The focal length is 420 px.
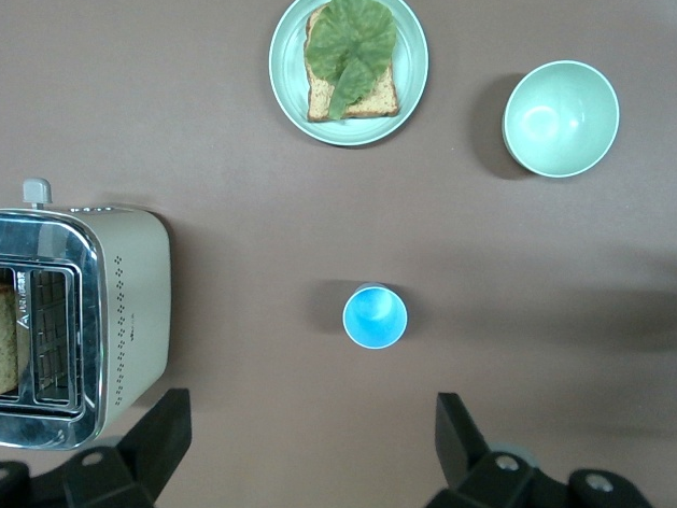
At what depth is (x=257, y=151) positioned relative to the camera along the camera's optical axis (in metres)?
0.563

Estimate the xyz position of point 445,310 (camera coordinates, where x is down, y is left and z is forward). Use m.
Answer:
(0.079, -0.149, 0.583)

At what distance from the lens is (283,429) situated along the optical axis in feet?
2.013

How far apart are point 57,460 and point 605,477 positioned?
768 millimetres

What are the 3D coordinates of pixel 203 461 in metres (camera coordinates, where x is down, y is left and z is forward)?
(0.313, 0.203, 0.624)

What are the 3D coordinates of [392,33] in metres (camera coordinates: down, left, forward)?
(-0.272, -0.067, 0.514)

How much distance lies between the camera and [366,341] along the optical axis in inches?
20.45

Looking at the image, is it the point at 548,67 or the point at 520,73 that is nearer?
the point at 548,67

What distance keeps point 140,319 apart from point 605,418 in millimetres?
650

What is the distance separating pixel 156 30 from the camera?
54.7cm

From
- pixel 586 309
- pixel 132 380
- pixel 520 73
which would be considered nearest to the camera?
pixel 132 380

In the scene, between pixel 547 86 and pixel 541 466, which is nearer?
pixel 547 86

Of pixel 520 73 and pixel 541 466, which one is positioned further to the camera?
pixel 541 466

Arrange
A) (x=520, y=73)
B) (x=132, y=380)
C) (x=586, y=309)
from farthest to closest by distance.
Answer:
(x=586, y=309) > (x=520, y=73) > (x=132, y=380)

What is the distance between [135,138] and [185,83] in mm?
102

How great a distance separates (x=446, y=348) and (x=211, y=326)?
0.336 meters

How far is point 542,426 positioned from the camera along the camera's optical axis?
1.972 ft

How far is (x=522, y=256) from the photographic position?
57.0cm

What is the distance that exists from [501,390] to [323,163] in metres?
0.409

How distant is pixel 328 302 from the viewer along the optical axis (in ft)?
1.925

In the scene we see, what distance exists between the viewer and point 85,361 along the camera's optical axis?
42.1 centimetres

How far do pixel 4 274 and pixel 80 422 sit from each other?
0.169 m

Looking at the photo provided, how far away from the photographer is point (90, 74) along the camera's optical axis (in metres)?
0.556
